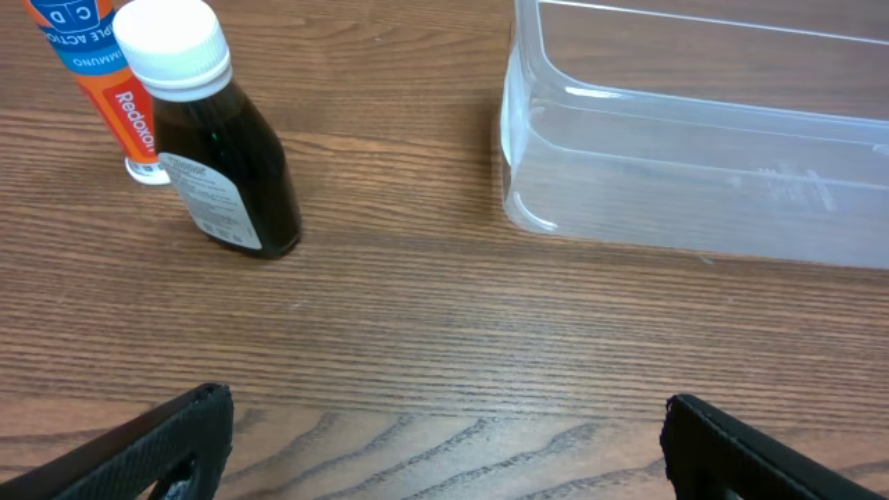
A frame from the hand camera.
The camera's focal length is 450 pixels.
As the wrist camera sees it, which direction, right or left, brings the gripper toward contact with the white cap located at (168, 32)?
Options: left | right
left
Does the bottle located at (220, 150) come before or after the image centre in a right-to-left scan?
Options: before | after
after
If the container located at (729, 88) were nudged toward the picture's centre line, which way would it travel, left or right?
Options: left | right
left
